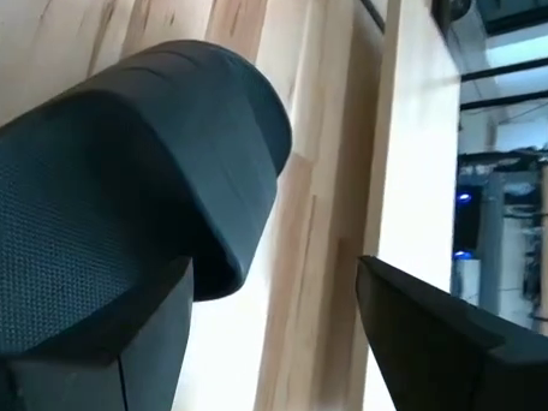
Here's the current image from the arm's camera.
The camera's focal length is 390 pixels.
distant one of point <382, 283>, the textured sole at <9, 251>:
The textured sole at <9, 251>
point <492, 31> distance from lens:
182 inches
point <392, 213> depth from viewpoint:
12 inches
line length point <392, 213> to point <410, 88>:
4 inches
